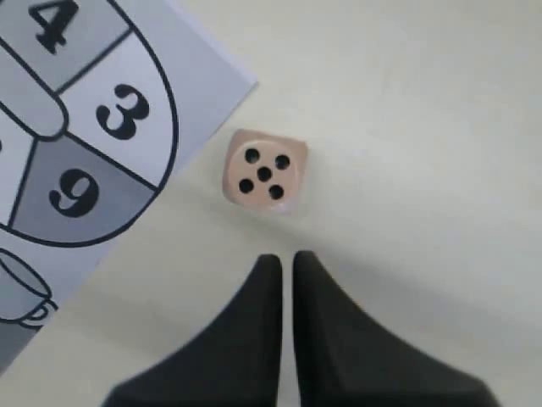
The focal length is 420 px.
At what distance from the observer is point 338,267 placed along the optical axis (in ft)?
0.61

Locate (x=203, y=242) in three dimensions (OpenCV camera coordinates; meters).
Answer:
(-0.030, 0.024, 0.186)

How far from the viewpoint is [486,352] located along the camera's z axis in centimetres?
18.9

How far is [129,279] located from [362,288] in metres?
0.10

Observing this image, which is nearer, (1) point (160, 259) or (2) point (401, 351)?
(2) point (401, 351)

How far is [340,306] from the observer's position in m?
0.08

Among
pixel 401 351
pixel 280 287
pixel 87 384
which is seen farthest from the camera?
pixel 87 384

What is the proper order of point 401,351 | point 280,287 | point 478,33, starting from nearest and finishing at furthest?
point 401,351 < point 280,287 < point 478,33

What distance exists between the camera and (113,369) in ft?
0.64

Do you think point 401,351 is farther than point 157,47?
No

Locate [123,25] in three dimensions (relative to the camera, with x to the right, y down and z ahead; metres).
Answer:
(-0.061, -0.066, 0.173)

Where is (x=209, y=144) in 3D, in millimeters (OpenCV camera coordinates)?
(-26, -18, 180)

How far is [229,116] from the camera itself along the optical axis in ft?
0.58

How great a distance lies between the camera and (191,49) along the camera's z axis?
6.86 inches

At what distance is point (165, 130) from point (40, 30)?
0.213 ft

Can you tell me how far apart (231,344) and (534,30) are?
6.89 inches

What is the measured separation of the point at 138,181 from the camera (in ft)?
0.60

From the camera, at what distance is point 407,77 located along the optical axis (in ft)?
0.57

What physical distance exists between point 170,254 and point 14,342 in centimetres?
8.5

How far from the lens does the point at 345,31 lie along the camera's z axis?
0.563 feet

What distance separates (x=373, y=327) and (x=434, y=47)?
135 mm

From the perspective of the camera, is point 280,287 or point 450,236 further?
point 450,236

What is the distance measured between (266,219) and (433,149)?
7.7 centimetres
